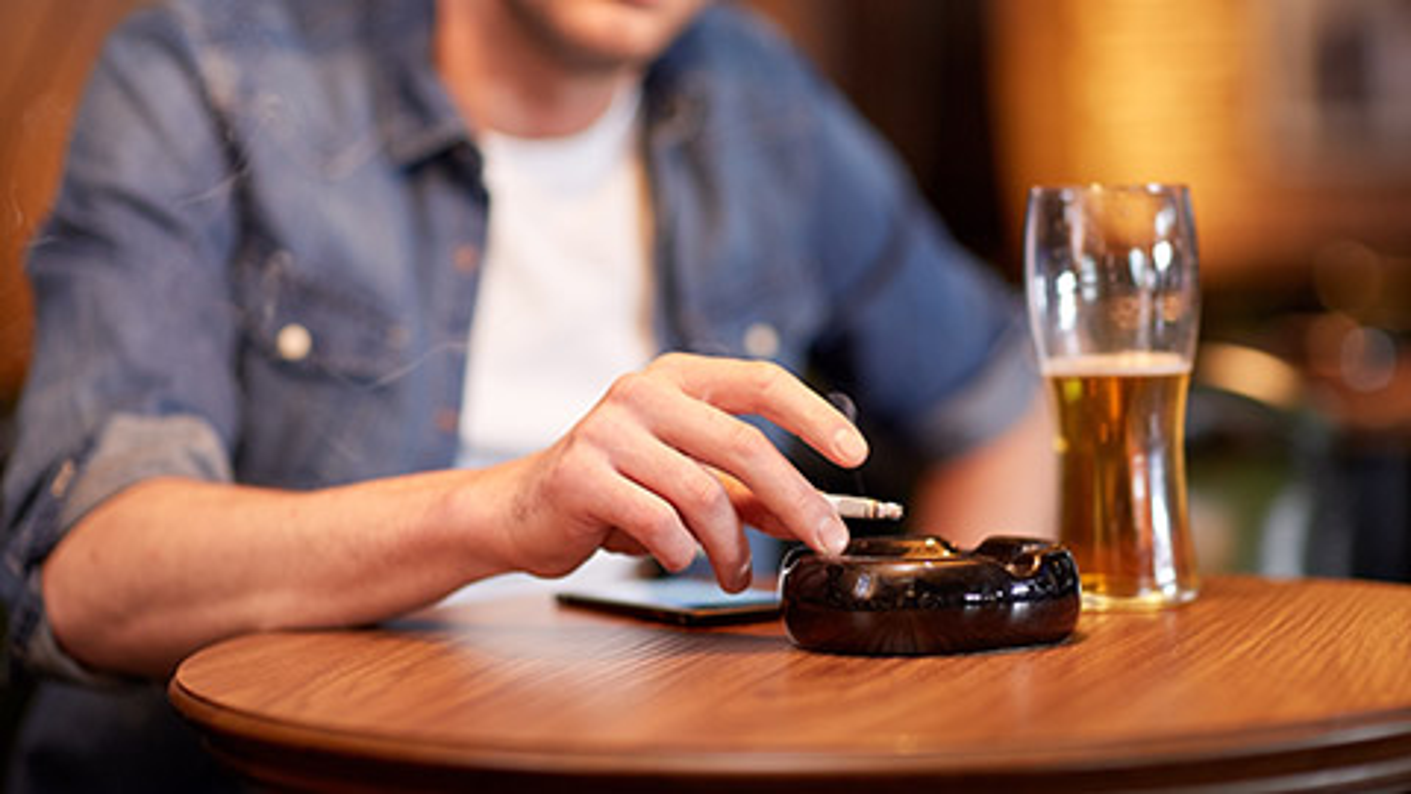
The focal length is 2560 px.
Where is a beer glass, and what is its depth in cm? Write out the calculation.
Pixel: (1118, 380)
Opposite edges: (1103, 186), (1136, 607)
Apparent span = √((1136 - 1103)² + (607 - 186)²) = 422 px
Real span ≈ 17.6 cm
Distance from the camera = focal length × real span / apparent span = 2560 × 17.6 / 422 = 106.8 cm
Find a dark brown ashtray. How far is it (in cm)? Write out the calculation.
Pixel: (930, 595)
Opposite edges: (783, 601), (1077, 592)
Apparent span = √((1077 - 783)² + (601 - 592)²) = 294 px
Real span ≈ 10.7 cm
Distance from the camera = focal length × real span / apparent span = 2560 × 10.7 / 294 = 93.2 cm
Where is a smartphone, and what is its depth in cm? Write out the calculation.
Pixel: (677, 601)
Opposite edges: (559, 595), (777, 607)
Apparent span = √((777 - 559)² + (607 - 595)²) = 218 px
Real span ≈ 9.2 cm
Distance from the camera = focal length × real span / apparent span = 2560 × 9.2 / 218 = 108.0 cm
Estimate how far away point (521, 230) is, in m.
1.504
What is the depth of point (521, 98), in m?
1.518
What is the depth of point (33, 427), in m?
1.190
